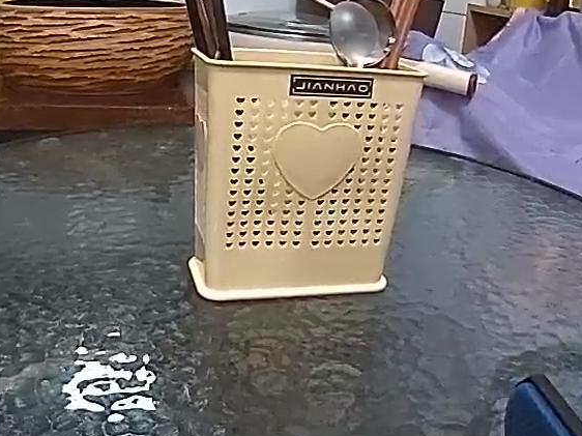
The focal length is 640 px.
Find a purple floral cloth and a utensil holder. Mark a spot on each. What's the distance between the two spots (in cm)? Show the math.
Purple floral cloth: at (573, 110), depth ≈ 101.8 cm
Utensil holder: at (302, 143), depth ≈ 39.0 cm
Gap in the image plane ≈ 55.1 cm
Depth gap = 101.8 - 39.0 = 62.8 cm
Straight-line distance = √(gap in the image plane² + depth gap²) = √(55.1² + 62.8²) = 83.5 cm
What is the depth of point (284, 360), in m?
0.362
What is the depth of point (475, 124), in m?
0.967
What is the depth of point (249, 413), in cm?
31.4
